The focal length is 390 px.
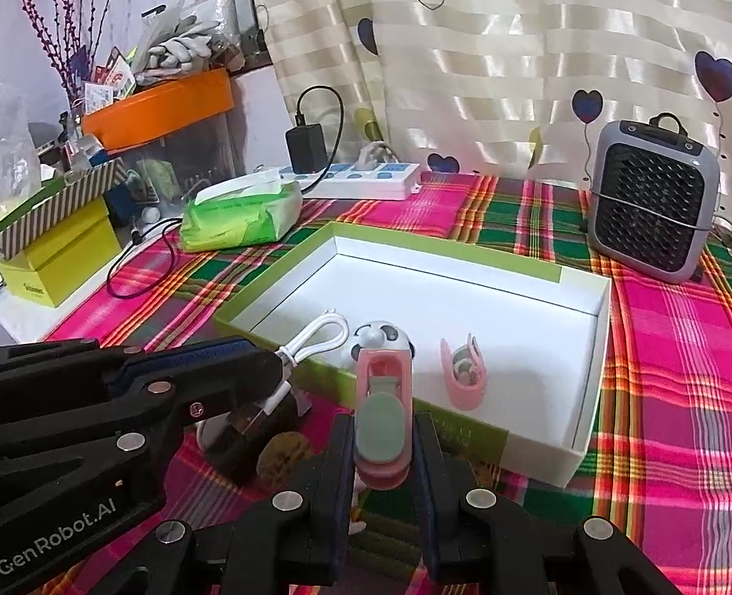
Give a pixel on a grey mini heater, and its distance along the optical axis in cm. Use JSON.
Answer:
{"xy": [653, 210], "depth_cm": 25.3}

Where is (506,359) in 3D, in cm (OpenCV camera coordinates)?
(9.0, 3.9, 23.3)

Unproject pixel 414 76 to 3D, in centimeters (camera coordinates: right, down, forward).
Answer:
(6.0, -28.9, 44.1)

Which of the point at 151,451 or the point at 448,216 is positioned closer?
the point at 151,451

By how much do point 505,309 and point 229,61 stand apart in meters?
0.581

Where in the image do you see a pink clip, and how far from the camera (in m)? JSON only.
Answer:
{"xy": [465, 376], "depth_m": 0.215}

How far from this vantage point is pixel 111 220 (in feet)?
1.845

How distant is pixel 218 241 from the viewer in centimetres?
40.0

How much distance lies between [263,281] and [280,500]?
231 millimetres

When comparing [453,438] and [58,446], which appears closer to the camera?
[58,446]

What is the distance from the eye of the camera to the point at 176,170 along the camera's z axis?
0.544 metres

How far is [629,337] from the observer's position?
0.230m

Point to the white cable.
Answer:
(318, 335)

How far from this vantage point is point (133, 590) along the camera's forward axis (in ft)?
0.149

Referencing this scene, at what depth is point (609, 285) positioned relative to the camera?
0.226 m

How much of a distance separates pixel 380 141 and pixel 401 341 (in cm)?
40.1

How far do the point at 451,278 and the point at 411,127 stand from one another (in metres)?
0.295

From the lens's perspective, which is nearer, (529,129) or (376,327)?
(376,327)

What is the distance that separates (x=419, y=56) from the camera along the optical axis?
41.8 cm

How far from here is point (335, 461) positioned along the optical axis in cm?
8.9
